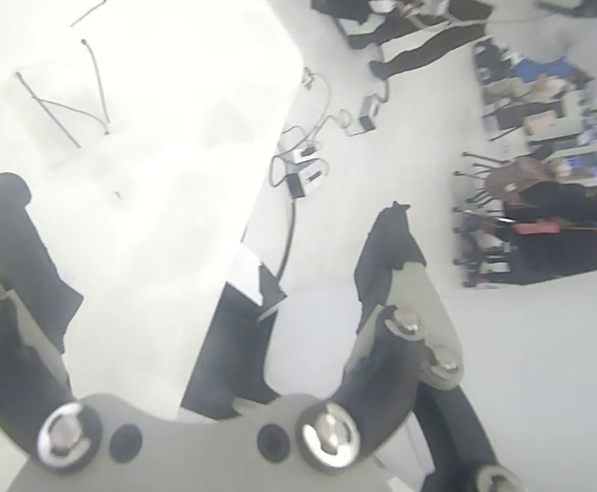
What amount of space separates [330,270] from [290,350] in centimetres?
162.2

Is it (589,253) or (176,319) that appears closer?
(176,319)

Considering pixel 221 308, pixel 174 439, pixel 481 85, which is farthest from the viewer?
pixel 481 85

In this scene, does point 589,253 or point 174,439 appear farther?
point 589,253

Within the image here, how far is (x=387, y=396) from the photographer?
8.0cm

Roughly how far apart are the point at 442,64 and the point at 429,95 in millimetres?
864

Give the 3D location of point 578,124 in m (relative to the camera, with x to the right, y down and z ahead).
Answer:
(3.515, -1.681, 5.443)

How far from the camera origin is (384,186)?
2.777 meters

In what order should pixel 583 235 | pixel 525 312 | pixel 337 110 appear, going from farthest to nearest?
pixel 583 235
pixel 337 110
pixel 525 312

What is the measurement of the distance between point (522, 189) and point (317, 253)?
2.656 meters

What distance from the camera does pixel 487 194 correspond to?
3.960m

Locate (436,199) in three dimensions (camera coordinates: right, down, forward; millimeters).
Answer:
(1237, -484, 3700)

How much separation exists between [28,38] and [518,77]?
6515 millimetres

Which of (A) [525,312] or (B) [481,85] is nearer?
(A) [525,312]

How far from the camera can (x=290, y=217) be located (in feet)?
6.006

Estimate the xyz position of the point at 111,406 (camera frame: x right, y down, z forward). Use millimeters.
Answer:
(-34, 29, 60)

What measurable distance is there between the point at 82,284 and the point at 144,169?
16.1 centimetres

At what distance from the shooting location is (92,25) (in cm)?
34.0

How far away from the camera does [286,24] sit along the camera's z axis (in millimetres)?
1850

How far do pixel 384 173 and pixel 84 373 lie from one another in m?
2.687

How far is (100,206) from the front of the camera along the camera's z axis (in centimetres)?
35.1

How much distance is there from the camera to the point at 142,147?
0.397 metres

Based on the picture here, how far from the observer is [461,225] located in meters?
4.223
